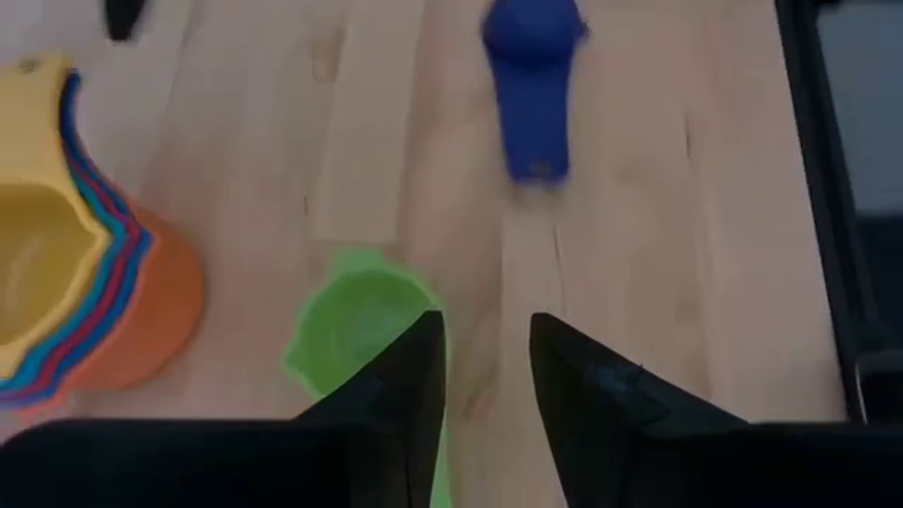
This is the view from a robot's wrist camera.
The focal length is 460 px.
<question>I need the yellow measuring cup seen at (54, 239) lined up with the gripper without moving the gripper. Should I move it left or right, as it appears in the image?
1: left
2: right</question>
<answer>2</answer>
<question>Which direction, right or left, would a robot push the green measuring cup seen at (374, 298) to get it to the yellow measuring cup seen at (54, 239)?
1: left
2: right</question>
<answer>1</answer>
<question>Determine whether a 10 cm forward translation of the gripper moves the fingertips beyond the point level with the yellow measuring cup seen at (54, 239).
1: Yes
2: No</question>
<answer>1</answer>
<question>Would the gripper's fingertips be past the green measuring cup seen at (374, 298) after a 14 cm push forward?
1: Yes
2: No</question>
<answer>1</answer>
